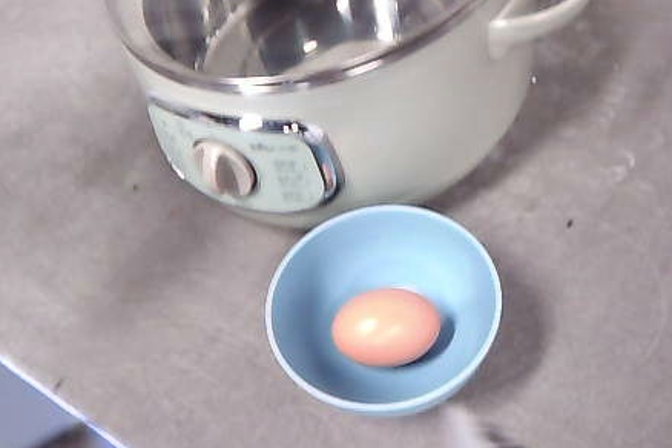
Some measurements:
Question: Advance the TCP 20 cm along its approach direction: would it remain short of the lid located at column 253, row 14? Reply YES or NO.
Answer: YES

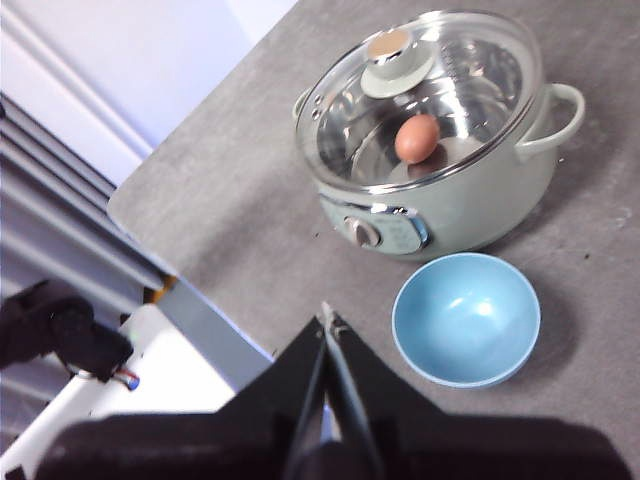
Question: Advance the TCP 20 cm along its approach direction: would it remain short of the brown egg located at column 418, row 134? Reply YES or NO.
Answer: YES

